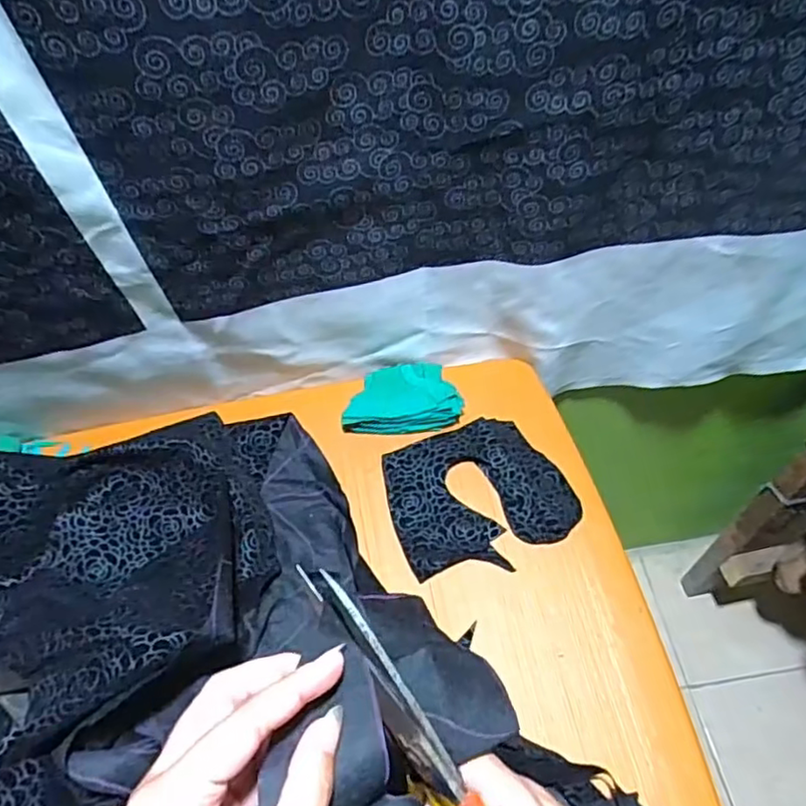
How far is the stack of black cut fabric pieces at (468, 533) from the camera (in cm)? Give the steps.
Edges: (397, 537), (564, 476)
Physical size ~ 16.6 cm
Apparent size = sqrt((564 - 397)**2 + (537 - 476)**2) = 178 px
Focal length ~ 630 px
Distance = focal length * physical size / apparent size = 630 * 16.6 / 178 = 58.8 cm
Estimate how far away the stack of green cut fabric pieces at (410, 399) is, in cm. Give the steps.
Edges: (343, 412), (464, 405)
Physical size ~ 12.4 cm
Apparent size = sqrt((464 - 343)**2 + (412 - 405)**2) = 121 px
Distance = focal length * physical size / apparent size = 630 * 12.4 / 121 = 64.6 cm
